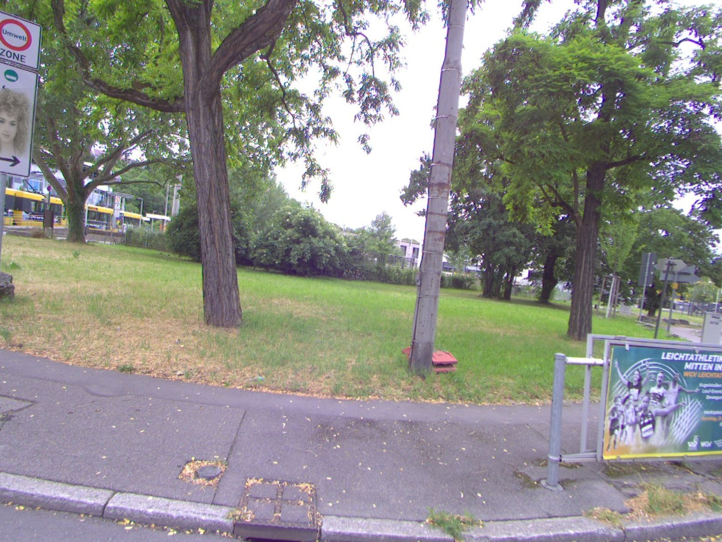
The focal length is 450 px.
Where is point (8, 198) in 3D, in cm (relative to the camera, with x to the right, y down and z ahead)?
(-3008, -600, 3658)

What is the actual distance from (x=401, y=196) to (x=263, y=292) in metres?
16.7

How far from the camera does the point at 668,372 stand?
3.78m

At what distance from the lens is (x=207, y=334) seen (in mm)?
6491

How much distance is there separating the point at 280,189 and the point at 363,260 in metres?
30.1

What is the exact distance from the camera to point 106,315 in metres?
6.71

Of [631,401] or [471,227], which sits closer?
[631,401]

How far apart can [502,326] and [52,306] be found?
34.2 ft

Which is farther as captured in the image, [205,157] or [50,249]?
[50,249]

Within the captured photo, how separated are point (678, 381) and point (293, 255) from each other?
20440 millimetres

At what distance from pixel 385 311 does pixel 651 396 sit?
8.73 metres

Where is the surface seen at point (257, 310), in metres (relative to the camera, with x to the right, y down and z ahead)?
(-2.23, 0.81, 9.46)

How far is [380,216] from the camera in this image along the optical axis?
72.8m

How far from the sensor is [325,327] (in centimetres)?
857

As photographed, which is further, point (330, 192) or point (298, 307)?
point (330, 192)

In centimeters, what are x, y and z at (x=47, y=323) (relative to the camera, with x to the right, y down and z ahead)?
(-437, 69, 596)

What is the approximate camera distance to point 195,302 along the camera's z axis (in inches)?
359

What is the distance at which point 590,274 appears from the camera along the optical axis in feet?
36.9

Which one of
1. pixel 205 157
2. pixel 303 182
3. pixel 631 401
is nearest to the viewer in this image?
pixel 631 401

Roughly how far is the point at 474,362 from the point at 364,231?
22.7 m

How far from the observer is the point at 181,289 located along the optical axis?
10.7 metres

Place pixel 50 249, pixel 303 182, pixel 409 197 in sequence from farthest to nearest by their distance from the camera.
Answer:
pixel 409 197
pixel 50 249
pixel 303 182

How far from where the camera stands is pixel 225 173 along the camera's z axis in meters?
6.79
